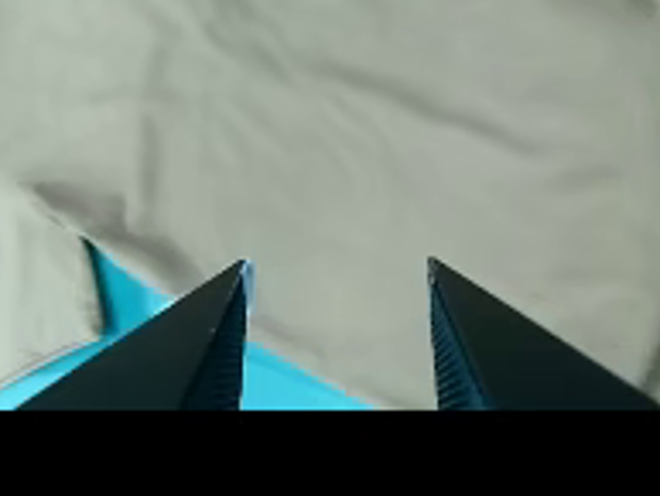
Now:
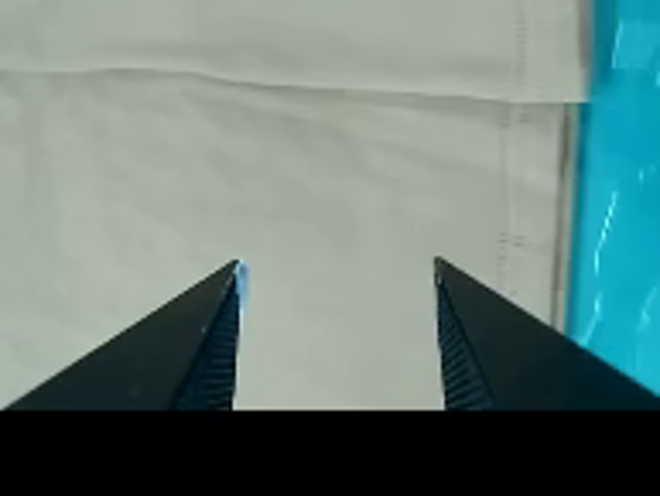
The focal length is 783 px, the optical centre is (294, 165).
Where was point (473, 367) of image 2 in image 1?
on the gripper
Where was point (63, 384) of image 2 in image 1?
on the gripper
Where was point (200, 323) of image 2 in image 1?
on the gripper
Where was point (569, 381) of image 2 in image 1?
on the gripper
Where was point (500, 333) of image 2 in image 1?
on the gripper
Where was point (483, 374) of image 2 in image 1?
on the gripper
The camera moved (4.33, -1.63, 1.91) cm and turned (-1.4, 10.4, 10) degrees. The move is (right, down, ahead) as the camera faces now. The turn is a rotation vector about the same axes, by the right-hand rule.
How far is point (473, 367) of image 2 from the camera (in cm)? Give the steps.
Same point in image 1: it moves with the camera, so can't triangulate
Depth by eye ~ 14.0 cm
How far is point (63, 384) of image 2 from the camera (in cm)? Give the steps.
Same point in image 1: it moves with the camera, so can't triangulate
Depth by eye ~ 10.9 cm
